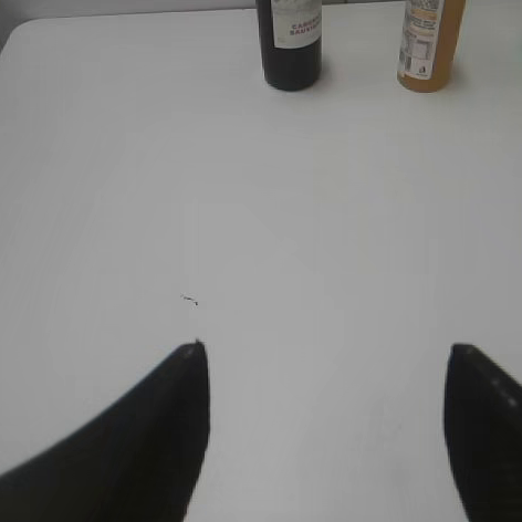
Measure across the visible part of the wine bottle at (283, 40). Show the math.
Physical size ≈ 5.7 cm
Edge pixels: (260, 40), (320, 40)
Size in the image = 320 - 260 = 60 px
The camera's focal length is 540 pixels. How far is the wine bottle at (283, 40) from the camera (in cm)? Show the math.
Distance from the camera = focal length * physical size / size in the image = 540 * 5.7 / 60 = 51.3 cm
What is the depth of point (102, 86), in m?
0.546
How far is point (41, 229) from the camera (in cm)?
42.8
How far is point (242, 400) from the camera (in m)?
0.342
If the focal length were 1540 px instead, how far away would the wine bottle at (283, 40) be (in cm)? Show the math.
Distance from the camera = focal length * physical size / size in the image = 1540 * 5.7 / 60 = 146.3 cm
